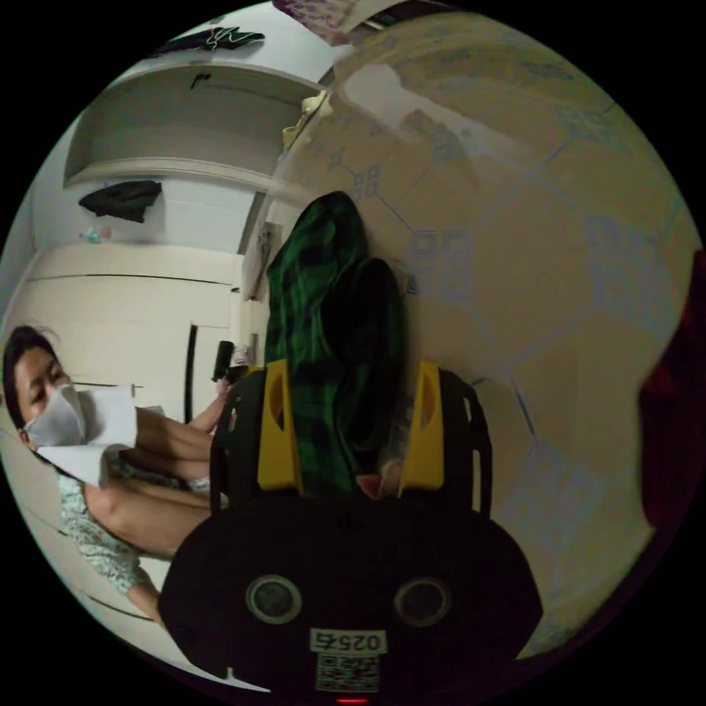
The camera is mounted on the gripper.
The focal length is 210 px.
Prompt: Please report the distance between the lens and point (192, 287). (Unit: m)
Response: 1.352

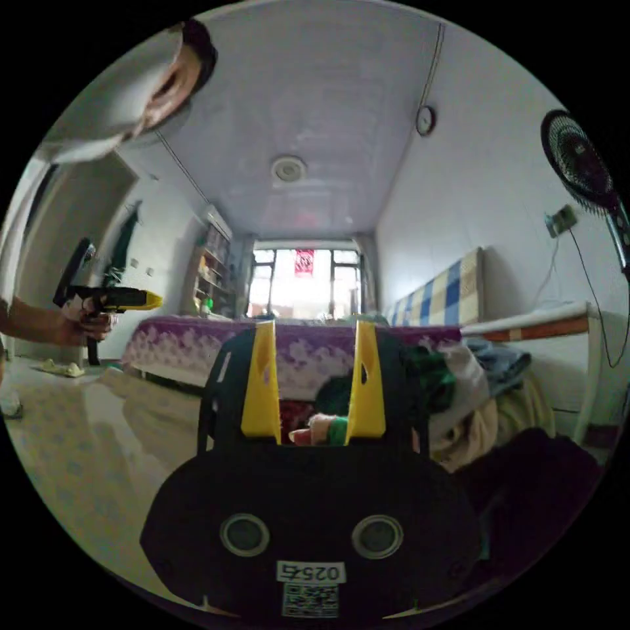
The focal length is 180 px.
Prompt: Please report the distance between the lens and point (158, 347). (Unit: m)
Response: 1.119

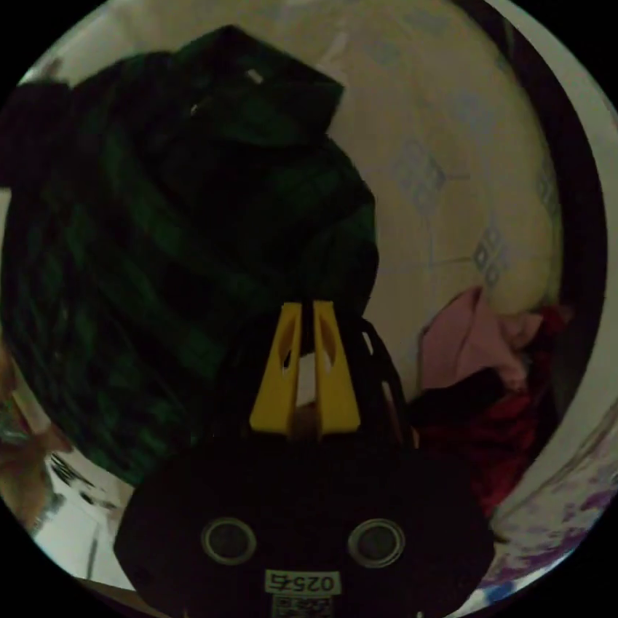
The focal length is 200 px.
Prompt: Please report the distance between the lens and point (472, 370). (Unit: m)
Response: 0.226

